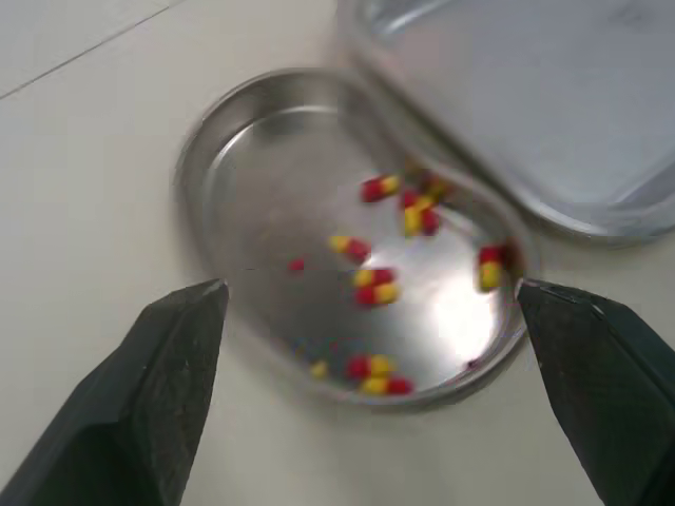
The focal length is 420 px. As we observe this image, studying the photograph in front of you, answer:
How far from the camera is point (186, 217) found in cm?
20.1

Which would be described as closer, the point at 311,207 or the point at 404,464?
the point at 404,464

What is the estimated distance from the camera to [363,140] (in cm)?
21.4

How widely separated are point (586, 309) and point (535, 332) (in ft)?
0.06

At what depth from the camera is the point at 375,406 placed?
15.3 centimetres

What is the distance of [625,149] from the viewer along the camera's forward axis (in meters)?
0.21

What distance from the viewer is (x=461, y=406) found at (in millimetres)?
158

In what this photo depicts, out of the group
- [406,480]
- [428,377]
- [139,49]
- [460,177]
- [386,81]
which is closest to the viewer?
[406,480]

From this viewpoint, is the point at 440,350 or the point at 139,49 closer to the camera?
the point at 440,350

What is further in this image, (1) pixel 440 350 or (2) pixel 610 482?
(1) pixel 440 350

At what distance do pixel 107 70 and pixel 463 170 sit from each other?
0.24 metres

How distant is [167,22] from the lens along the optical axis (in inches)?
11.14

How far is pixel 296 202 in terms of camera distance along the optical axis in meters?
0.21

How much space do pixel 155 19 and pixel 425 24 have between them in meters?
0.19

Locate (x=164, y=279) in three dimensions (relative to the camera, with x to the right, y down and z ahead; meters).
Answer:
(-0.085, 0.013, 0.192)

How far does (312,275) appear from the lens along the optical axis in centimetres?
19.1

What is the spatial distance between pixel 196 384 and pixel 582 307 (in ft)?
0.24

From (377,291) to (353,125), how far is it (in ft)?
0.29

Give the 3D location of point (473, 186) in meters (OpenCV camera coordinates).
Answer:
(0.058, -0.030, 0.186)

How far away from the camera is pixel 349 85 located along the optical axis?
21.5cm

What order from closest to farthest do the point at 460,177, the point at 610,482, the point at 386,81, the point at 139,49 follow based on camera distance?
the point at 610,482, the point at 460,177, the point at 386,81, the point at 139,49

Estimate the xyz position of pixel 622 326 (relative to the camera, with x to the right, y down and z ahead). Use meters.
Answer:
(0.046, 0.012, 0.069)
